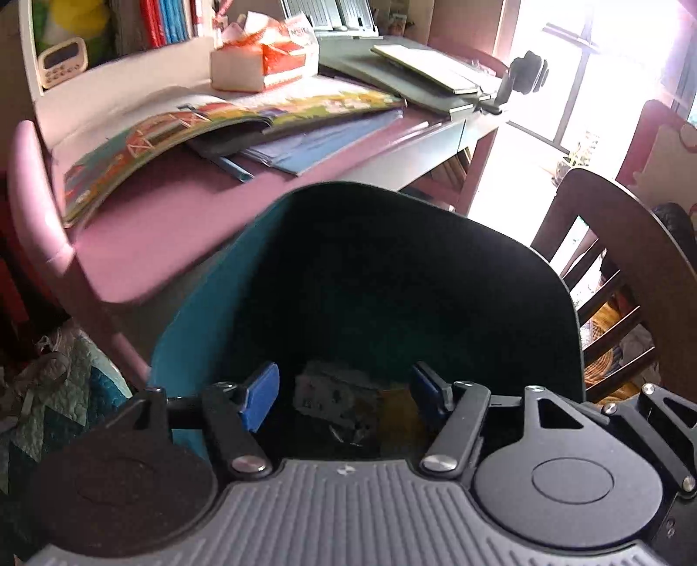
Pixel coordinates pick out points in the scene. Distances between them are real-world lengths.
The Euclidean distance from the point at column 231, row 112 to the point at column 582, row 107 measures 104.6 inches.
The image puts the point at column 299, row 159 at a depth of 9.8 inches.
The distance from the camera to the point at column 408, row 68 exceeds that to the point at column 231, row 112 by 7.9 inches.
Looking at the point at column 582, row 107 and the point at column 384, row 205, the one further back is the point at column 582, row 107.
